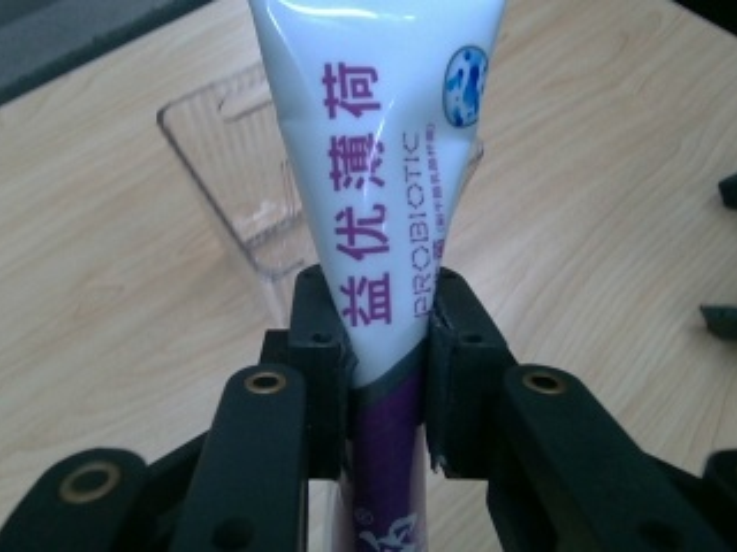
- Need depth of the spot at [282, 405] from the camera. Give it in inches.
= 2.6
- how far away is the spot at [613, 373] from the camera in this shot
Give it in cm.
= 28.6
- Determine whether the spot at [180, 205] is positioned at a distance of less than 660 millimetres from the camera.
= yep
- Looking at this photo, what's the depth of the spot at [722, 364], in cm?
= 29.4
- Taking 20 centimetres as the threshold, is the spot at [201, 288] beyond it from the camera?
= yep
